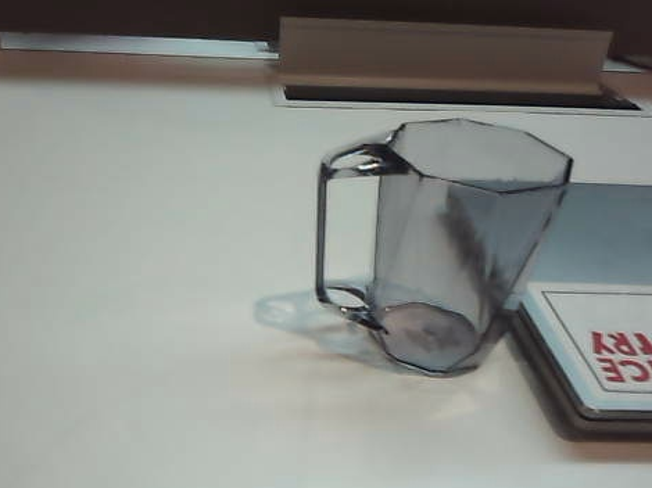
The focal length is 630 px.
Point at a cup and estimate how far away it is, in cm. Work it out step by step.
Location: (447, 247)
Endpoints: (318, 179), (523, 277)
Size in pixels = √((523 - 318)² + (277 - 179)²) = 227 px
Physical size ≈ 10.0 cm
Distance from the camera = focal length × physical size / size in pixels = 630 × 10.0 / 227 = 27.8 cm
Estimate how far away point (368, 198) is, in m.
0.461
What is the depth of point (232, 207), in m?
0.441
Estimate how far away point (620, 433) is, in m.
0.280
